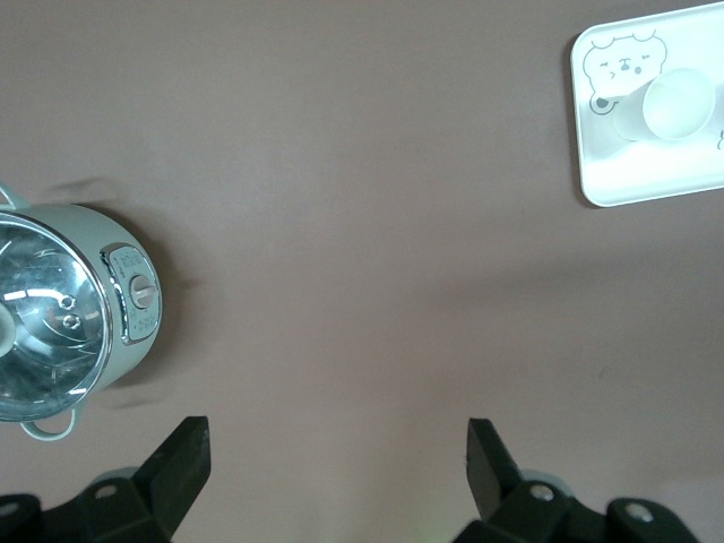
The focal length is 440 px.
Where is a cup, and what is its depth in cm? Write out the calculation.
Pixel: (672, 106)
Edges: (649, 81), (682, 138)
Span in pixels = √((682 − 649)² + (138 − 81)²) = 66 px
True span ≈ 7.5 cm
Depth = focal length × true span / span in pixels = 440 × 7.5 / 66 = 50.0 cm
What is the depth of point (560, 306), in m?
0.60
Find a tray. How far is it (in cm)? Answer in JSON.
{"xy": [617, 57], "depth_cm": 54.2}
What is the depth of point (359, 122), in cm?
56.5
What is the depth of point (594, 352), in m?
0.61
